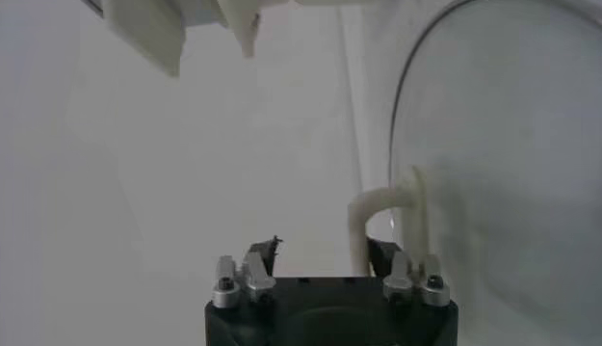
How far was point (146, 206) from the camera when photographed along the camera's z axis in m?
0.517

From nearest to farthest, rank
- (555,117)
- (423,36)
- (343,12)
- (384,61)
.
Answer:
1. (555,117)
2. (423,36)
3. (384,61)
4. (343,12)

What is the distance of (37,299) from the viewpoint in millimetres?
507

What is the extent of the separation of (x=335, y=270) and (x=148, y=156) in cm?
36.3

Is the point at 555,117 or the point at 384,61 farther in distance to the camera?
the point at 384,61

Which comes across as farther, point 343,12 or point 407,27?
point 343,12

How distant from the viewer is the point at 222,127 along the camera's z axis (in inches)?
20.51

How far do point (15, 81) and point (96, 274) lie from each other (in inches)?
12.99

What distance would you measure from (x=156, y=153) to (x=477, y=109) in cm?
47.8

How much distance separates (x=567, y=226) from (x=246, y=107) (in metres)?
0.464

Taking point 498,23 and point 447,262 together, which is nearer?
point 498,23

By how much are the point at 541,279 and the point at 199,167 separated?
473mm

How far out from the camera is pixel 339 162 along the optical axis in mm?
530

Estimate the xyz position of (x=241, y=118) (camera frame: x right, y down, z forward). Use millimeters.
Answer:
(-98, -90, 522)

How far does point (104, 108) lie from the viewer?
50.9cm

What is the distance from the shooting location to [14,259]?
0.503m

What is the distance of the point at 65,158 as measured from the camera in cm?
50.7

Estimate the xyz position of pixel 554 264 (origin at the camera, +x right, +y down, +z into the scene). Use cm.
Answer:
(10.6, 3.8, 12.9)

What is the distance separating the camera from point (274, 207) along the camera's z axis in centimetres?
53.2

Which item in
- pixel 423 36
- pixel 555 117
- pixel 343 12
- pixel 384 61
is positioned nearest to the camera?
pixel 555 117

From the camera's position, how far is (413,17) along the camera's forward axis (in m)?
0.234

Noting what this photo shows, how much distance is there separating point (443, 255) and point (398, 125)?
124 millimetres

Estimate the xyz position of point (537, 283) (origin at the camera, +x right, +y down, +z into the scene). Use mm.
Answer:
(107, 50, 140)
